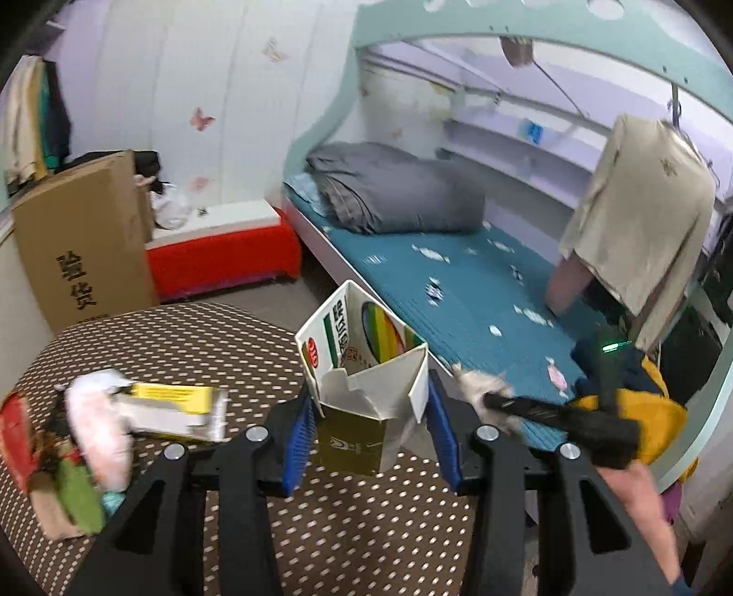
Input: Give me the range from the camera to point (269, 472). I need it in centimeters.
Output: 6
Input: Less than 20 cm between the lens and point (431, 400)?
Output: Yes.
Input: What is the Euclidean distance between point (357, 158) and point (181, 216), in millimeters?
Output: 930
